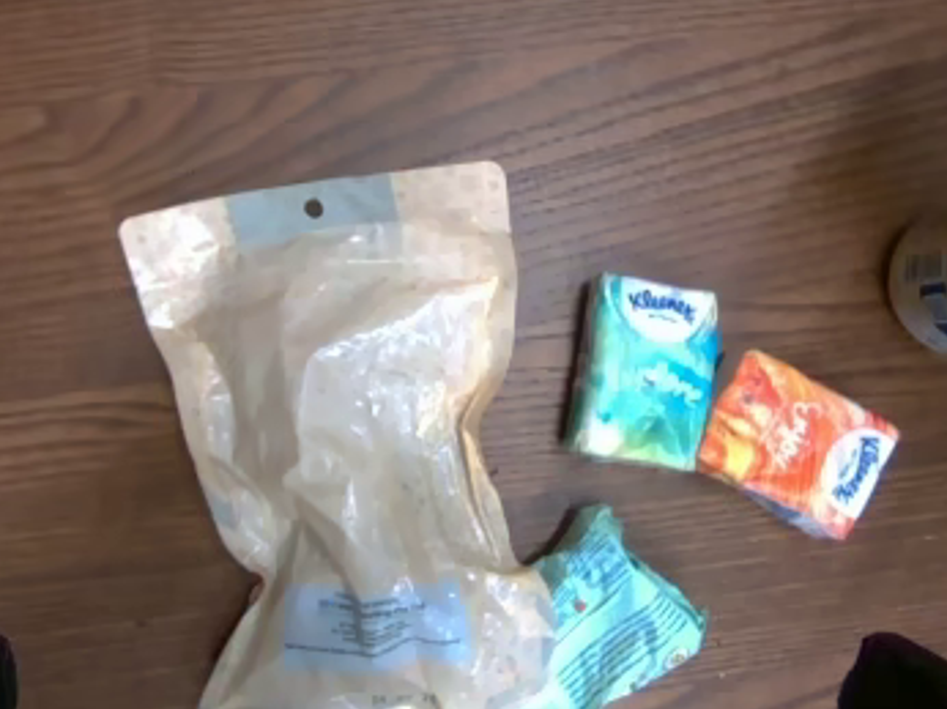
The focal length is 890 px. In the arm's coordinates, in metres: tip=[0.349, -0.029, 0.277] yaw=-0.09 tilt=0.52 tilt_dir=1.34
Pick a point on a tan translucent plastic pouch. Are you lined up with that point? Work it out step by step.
Tan translucent plastic pouch: at (348, 450)
Going straight down, the gripper lands at: (364, 485)
Offset right in the image ≈ -0.006 m
Offset up in the image ≈ 0.012 m
Image right, in the arm's axes = (cos(yaw), sin(yaw)) = (cos(-0.09), sin(-0.09)) = (0.996, -0.090)
Image up, in the arm's axes = (-sin(yaw), cos(yaw)) = (0.090, 0.996)
Move = offset right · image right + offset up · image up = -0.006 · (0.996, -0.090) + 0.012 · (0.090, 0.996) = (-0.005, 0.012) m
New position = tip + move = (0.349, -0.029) + (-0.005, 0.012) = (0.344, -0.017) m
Distance to move = √((-0.005)² + 0.012²) = 0.013 m
Lined up (within 0.02 m)? 0.013 < 0.02, so yes
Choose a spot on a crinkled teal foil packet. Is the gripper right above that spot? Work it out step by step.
Crinkled teal foil packet: at (595, 655)
Going straight down, the gripper lands at: (364, 485)
Offset right in the image ≈ 0.093 m
Offset up in the image ≈ -0.069 m
Image right, in the arm's axes = (cos(yaw), sin(yaw)) = (cos(-0.09), sin(-0.09)) = (0.996, -0.090)
Image up, in the arm's axes = (-sin(yaw), cos(yaw)) = (0.090, 0.996)
Move = offset right · image right + offset up · image up = 0.093 · (0.996, -0.090) + (-0.069) · (0.090, 0.996) = (0.086, -0.077) m
New position = tip + move = (0.349, -0.029) + (0.086, -0.077) = (0.435, -0.106) m
Distance to move = √(0.086² + (-0.077)²) = 0.115 m
Lined up (within 0.02 m)? 0.115 ≥ 0.02, so no
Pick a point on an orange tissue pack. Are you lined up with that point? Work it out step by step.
Orange tissue pack: at (800, 442)
Going straight down, the gripper lands at: (364, 485)
Offset right in the image ≈ 0.179 m
Offset up in the image ≈ 0.016 m
Image right, in the arm's axes = (cos(yaw), sin(yaw)) = (cos(-0.09), sin(-0.09)) = (0.996, -0.090)
Image up, in the arm's axes = (-sin(yaw), cos(yaw)) = (0.090, 0.996)
Move = offset right · image right + offset up · image up = 0.179 · (0.996, -0.090) + 0.016 · (0.090, 0.996) = (0.180, 0.000) m
New position = tip + move = (0.349, -0.029) + (0.180, 0.000) = (0.529, -0.029) m
Distance to move = √(0.180² + 0.000²) = 0.180 m
Lined up (within 0.02 m)? 0.180 ≥ 0.02, so no
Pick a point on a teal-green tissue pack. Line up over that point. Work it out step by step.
Teal-green tissue pack: at (644, 368)
Going straight down, the gripper lands at: (364, 485)
Offset right in the image ≈ 0.112 m
Offset up in the image ≈ 0.045 m
Image right, in the arm's axes = (cos(yaw), sin(yaw)) = (cos(-0.09), sin(-0.09)) = (0.996, -0.090)
Image up, in the arm's axes = (-sin(yaw), cos(yaw)) = (0.090, 0.996)
Move = offset right · image right + offset up · image up = 0.112 · (0.996, -0.090) + 0.045 · (0.090, 0.996) = (0.116, 0.035) m
New position = tip + move = (0.349, -0.029) + (0.116, 0.035) = (0.465, 0.006) m
Distance to move = √(0.116² + 0.035²) = 0.121 m
Lined up before the move (within 0.02 m)? 0.121 ≥ 0.02, so no
